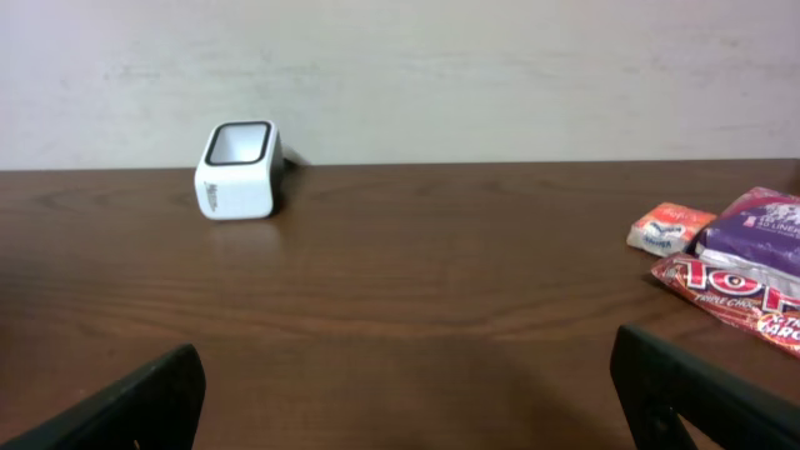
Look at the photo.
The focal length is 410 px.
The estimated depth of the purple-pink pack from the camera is 32.8 centimetres.
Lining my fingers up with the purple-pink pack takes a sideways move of 28.6 centimetres right.
